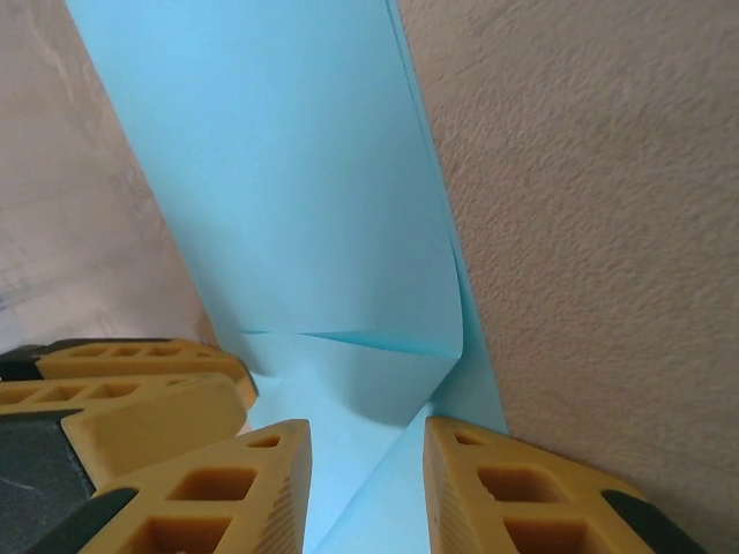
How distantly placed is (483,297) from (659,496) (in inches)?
1.48

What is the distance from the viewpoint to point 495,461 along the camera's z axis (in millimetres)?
72

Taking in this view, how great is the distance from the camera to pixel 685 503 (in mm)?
63

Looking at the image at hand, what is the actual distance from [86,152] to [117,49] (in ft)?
0.193

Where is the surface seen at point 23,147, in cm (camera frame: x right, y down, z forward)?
(-16.2, -6.0, 21.3)

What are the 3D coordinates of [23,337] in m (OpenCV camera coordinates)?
(-0.412, 0.076, 0.541)

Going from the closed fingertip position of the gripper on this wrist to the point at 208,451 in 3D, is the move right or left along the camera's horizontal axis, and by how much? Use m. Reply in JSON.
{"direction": "left", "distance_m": 0.027}

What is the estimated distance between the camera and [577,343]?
64 mm

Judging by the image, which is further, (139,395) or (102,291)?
(102,291)

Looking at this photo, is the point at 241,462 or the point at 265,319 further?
the point at 265,319

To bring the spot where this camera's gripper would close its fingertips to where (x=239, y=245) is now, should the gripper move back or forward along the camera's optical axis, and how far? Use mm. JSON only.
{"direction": "forward", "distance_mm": 22}

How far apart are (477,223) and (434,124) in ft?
0.051

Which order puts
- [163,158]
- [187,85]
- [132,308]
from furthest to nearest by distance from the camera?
[132,308], [163,158], [187,85]

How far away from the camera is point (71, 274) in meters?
0.249

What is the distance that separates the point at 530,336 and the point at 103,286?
210mm

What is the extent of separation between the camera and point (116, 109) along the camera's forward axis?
13.2 cm

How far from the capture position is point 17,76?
17.8 cm

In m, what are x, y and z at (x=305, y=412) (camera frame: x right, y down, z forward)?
(-0.017, 0.039, 0.128)

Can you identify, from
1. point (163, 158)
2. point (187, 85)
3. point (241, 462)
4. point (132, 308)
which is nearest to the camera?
point (241, 462)

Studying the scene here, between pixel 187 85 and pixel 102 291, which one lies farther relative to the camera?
pixel 102 291

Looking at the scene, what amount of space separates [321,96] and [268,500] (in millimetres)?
64

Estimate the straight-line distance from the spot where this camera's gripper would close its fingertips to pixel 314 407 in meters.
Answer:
0.032

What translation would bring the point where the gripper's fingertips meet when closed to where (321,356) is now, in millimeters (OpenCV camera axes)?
(-12, -14, 17)

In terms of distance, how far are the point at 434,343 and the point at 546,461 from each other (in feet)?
0.086

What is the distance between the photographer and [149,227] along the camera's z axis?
150 mm

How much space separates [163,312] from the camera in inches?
6.83

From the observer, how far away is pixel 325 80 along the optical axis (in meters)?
0.076
